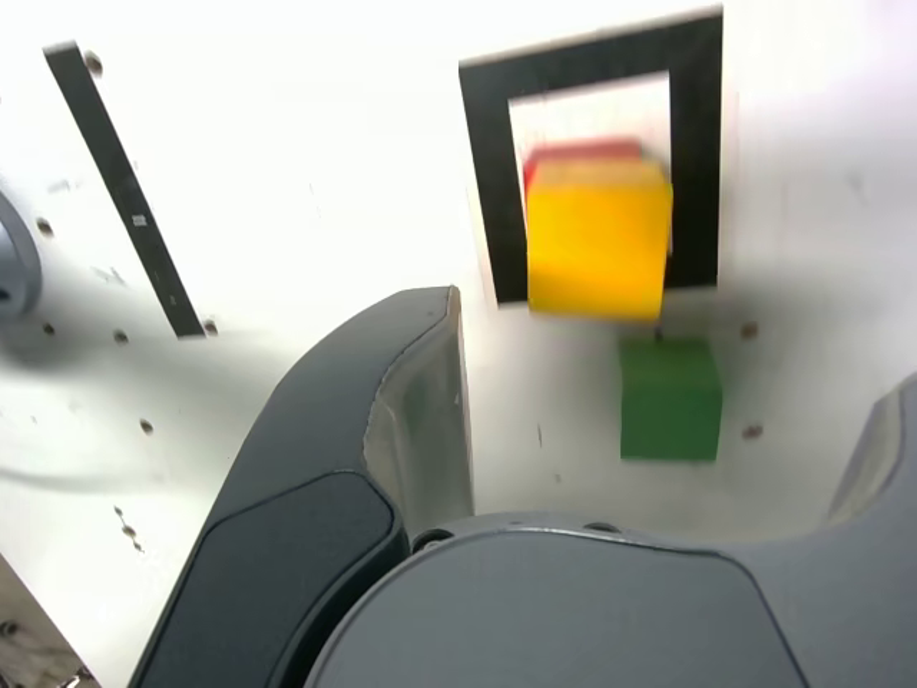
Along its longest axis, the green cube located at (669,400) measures 5.7 centimeters.
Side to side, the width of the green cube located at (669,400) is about 4.0 centimeters.
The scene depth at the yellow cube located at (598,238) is 16.3 centimeters.
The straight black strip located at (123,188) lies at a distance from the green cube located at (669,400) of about 28.0 centimeters.
